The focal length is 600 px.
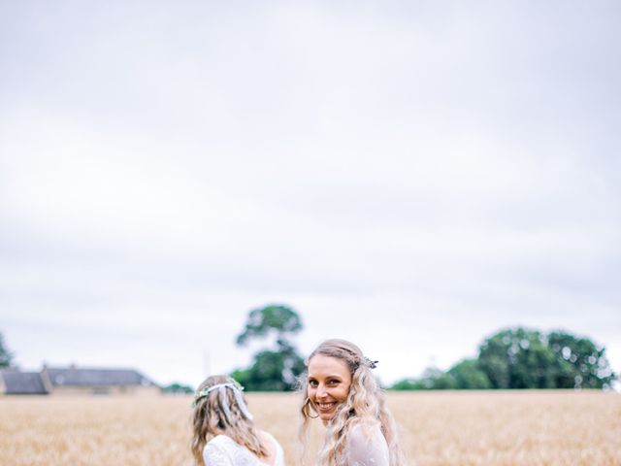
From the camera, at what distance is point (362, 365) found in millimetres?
3020

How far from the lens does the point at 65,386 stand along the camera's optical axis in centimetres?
7981

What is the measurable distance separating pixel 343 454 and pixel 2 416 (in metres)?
19.6

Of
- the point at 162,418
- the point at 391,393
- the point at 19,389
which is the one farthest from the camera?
the point at 19,389

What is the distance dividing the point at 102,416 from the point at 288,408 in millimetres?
7053

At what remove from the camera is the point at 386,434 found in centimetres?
304

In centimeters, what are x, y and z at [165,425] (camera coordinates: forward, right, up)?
(1534, -371, -493)

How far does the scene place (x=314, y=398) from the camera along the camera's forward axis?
3043 millimetres

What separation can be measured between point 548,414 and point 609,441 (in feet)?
26.0

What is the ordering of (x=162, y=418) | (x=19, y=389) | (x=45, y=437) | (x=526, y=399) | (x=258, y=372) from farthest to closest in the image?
(x=19, y=389) > (x=258, y=372) > (x=526, y=399) > (x=162, y=418) > (x=45, y=437)

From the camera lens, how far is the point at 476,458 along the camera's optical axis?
8.73 m

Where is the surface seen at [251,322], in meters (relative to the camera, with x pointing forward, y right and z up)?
(67.75, -6.63, -10.14)

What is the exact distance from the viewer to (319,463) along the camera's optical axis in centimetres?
285

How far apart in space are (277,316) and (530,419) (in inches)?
2044

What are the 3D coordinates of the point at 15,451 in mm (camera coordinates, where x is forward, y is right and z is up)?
(10242, -5048, -3739)

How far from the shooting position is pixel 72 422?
53.9 ft

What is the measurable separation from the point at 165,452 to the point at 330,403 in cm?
756

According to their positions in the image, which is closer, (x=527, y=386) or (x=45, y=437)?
(x=45, y=437)

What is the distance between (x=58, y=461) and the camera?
879 centimetres

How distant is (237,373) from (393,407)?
46348 millimetres

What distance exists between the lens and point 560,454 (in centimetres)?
907

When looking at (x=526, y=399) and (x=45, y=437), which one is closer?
(x=45, y=437)

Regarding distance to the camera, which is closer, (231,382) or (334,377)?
(334,377)
